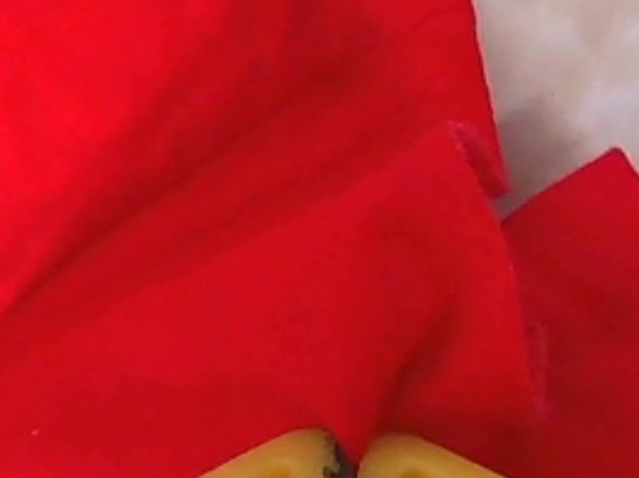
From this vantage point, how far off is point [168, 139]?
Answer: About 19.9 centimeters.
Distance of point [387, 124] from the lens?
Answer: About 17.1 centimeters.
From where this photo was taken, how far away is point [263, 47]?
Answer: About 19.0 centimeters.
